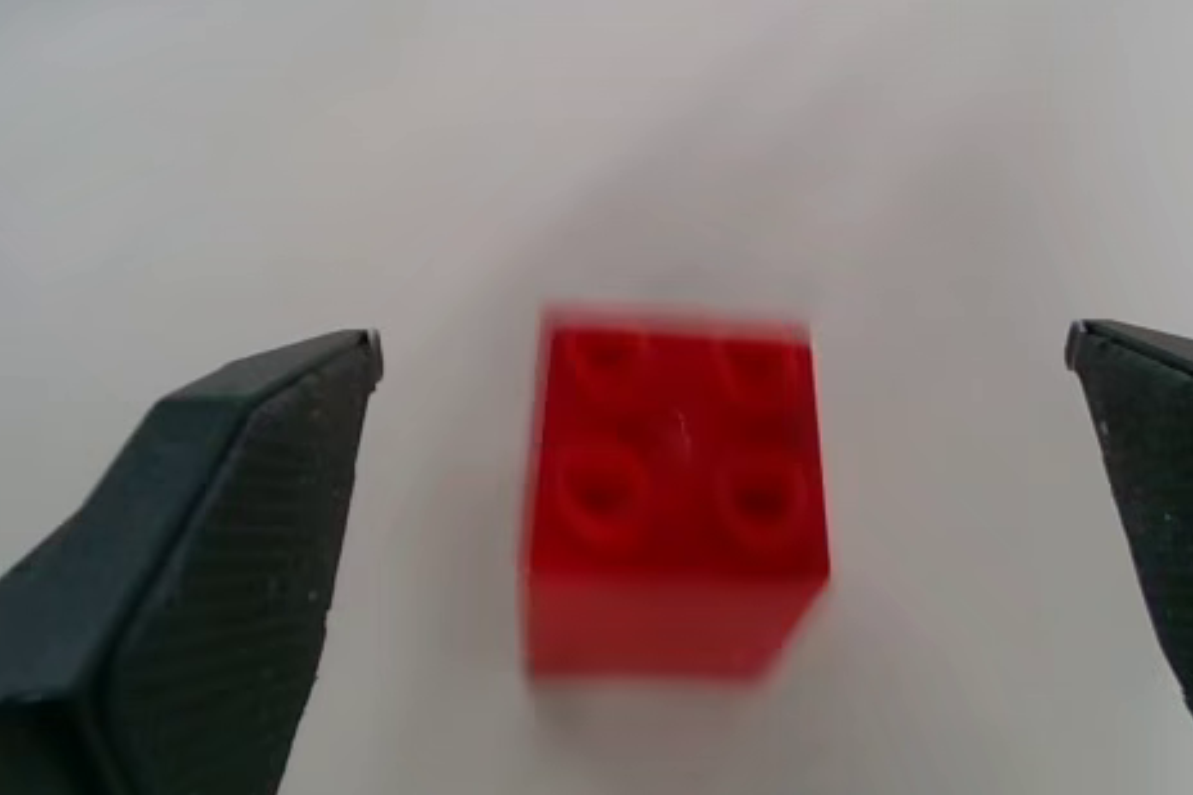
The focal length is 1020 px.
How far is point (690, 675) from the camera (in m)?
0.133
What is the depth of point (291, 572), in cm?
7.8
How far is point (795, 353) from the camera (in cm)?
12.2
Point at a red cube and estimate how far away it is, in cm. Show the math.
Pixel: (674, 549)
Endpoints: (529, 494), (822, 498)
Apparent span = √((822 - 529)² + (498 - 494)²) = 293 px
Actual span ≈ 3.2 cm
Distance from the camera = focal length · actual span / apparent span = 1020 · 3.2 / 293 = 11.1 cm
